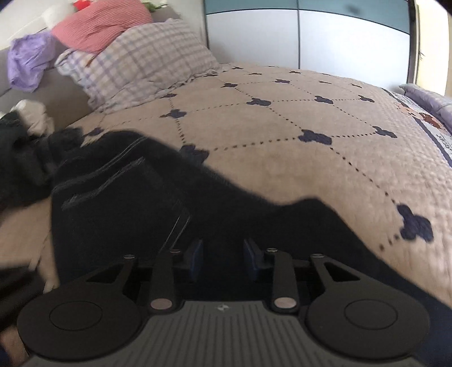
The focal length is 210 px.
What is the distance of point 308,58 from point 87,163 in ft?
5.15

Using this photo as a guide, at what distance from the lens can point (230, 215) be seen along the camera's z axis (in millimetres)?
172

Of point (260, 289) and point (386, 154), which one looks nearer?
point (260, 289)

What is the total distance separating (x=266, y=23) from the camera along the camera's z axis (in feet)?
3.86

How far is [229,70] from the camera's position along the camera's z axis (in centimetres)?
92.8

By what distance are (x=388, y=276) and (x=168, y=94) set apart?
2.359ft

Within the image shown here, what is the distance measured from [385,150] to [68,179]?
490 millimetres

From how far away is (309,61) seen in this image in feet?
4.02

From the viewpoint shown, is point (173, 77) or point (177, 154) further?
point (173, 77)

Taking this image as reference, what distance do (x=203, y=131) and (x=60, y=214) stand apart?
0.26 m

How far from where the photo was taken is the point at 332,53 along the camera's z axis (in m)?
1.10

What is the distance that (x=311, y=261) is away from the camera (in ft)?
0.26

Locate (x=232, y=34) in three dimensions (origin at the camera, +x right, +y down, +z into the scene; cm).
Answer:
(7.9, -125.9, 134.1)

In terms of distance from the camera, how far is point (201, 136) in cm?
33.4

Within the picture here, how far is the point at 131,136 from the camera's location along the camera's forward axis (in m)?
0.26

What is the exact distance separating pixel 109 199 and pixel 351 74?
1.63 meters

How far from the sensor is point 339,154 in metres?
0.27

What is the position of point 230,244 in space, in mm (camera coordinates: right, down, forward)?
(6, 39, 153)

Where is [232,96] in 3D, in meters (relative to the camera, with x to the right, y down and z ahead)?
(0.028, -0.253, 0.522)

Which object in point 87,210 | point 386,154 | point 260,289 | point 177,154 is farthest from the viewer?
point 386,154

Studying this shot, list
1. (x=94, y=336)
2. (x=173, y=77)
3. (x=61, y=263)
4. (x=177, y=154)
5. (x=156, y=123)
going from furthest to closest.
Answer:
(x=173, y=77)
(x=156, y=123)
(x=177, y=154)
(x=61, y=263)
(x=94, y=336)

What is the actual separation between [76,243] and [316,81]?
2.890 feet
